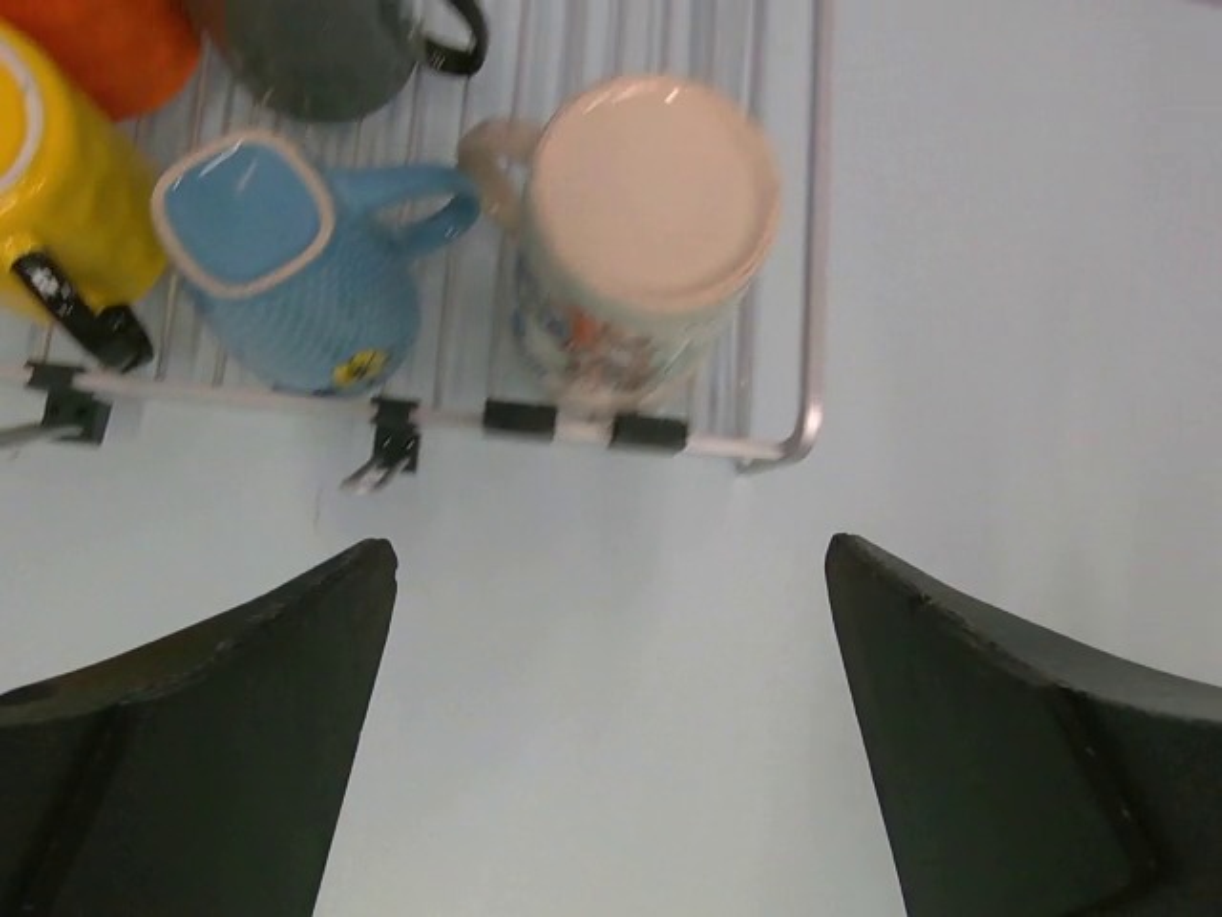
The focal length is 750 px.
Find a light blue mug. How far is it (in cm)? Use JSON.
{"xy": [281, 249], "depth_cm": 23.3}
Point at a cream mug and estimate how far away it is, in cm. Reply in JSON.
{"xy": [646, 211], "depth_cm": 21.7}
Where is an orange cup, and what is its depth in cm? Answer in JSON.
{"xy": [128, 52], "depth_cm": 30.0}
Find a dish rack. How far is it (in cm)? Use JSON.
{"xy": [760, 48], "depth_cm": 42.0}
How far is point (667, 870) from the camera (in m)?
0.376
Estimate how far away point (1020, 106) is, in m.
0.450
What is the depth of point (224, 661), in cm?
9.0
